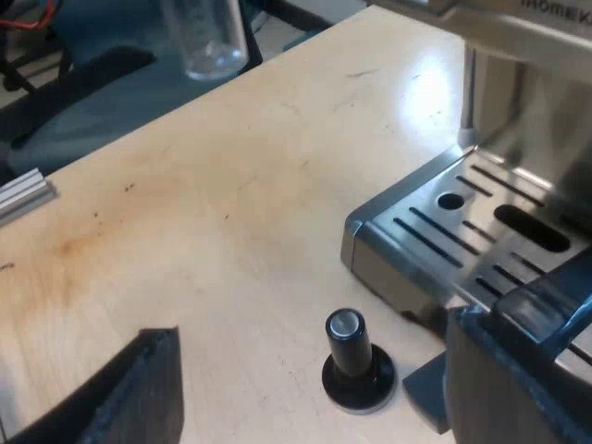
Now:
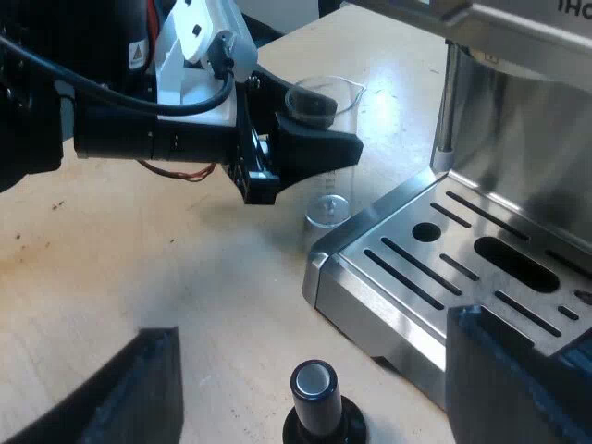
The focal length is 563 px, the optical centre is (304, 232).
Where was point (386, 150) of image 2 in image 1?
[421, 130]
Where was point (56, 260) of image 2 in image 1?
[129, 234]
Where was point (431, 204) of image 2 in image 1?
[456, 177]
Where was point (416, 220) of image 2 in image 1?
[442, 191]
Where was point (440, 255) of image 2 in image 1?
[463, 222]
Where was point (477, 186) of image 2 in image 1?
[502, 161]
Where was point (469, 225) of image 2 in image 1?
[490, 194]
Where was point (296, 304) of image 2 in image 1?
[335, 269]
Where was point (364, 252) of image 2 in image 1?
[394, 220]
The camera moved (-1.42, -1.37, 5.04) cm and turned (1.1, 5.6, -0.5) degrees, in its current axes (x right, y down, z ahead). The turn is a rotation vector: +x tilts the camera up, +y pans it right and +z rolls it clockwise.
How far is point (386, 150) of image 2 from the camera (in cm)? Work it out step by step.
In image 1: (421, 130)
Lens distortion: small
Without the rotation = (421, 130) rotated by (-1.1, -5.6, 0.5) degrees = (365, 143)
Disparity in x = 365 - 386 = -21 px
Pixels from centre = 365 - 304 = 61 px
Depth = (focal length · move right - pixels from centre · move ahead) / disparity = (563 · (-1.42) - 61 · 5.04) / (-21) = (-799.46 - 307.44) / (-21) = -1106.9 / (-21) = 52.7 cm
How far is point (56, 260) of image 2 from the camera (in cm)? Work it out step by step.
In image 1: (129, 234)
Lens distortion: small
Without the rotation = (129, 234) rotated by (-1.1, -5.6, 0.5) degrees = (66, 243)
Disparity in y = 243 - 260 = -17 px
Pixels from centre = 243 - 232 = 11 px
Depth = (focal length · move down - pixels from centre · move ahead) / disparity = (563 · (-1.37) - 11 · 5.04) / (-17) = (-771.31 - 55.44) / (-17) = -826.75 / (-17) = 48.6 cm
